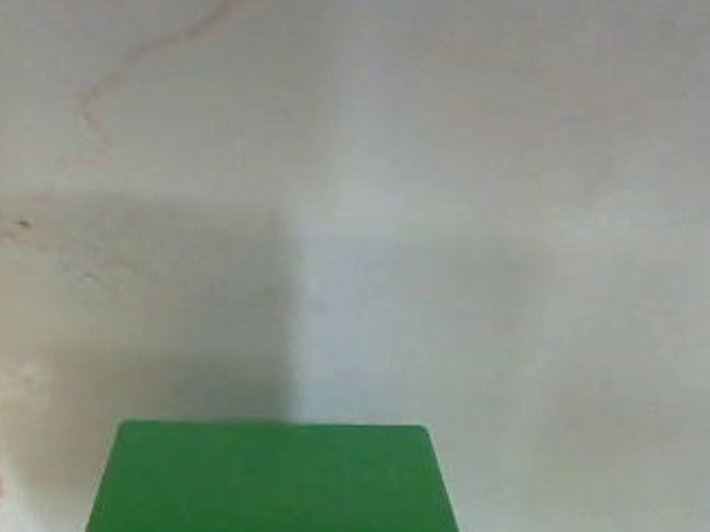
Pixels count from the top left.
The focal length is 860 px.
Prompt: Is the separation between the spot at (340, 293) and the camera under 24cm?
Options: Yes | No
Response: Yes

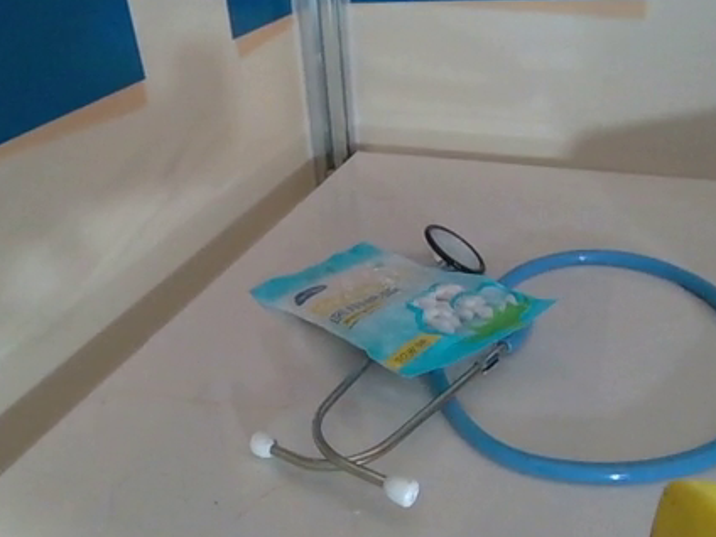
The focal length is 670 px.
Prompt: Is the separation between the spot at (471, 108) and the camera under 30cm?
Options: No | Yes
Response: No

